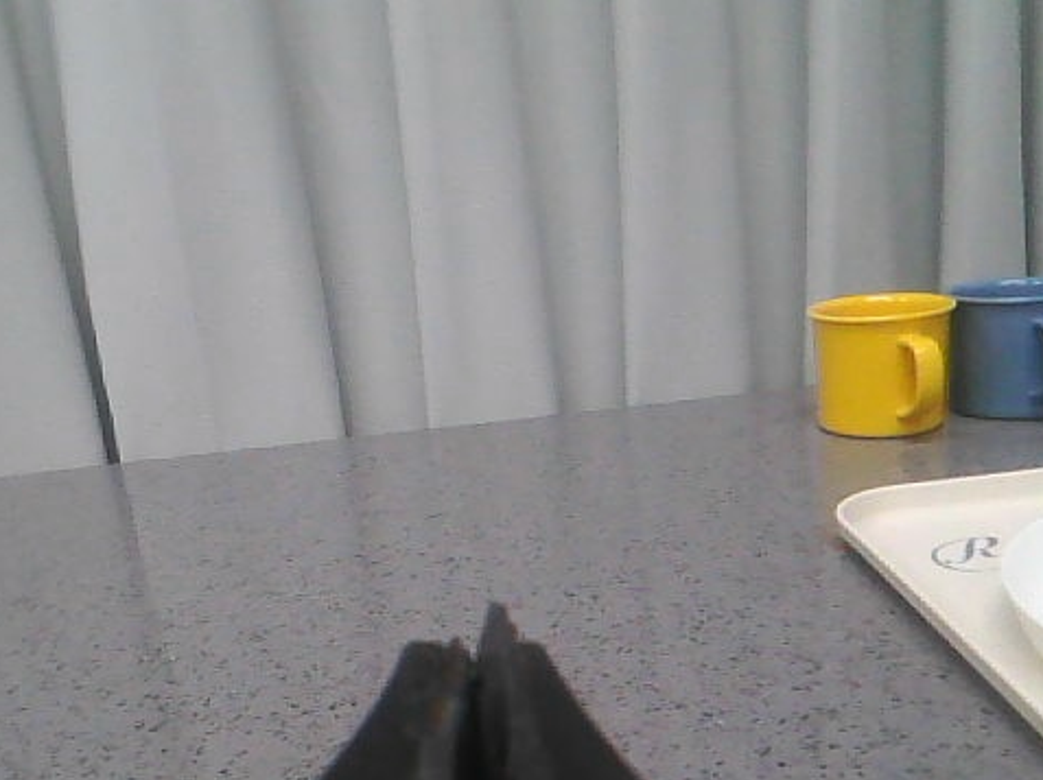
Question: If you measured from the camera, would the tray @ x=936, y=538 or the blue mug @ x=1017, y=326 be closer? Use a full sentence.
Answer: Between the tray @ x=936, y=538 and the blue mug @ x=1017, y=326, the one closer to the camera is the tray.

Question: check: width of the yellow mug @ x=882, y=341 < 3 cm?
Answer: no

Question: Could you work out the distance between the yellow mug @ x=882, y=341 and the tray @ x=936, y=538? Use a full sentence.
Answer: The yellow mug @ x=882, y=341 and the tray @ x=936, y=538 sit about 16.5 cm from each other.

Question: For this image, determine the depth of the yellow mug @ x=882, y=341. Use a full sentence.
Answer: From the viewpoint of this photo, the yellow mug @ x=882, y=341 is 57.2 cm away.

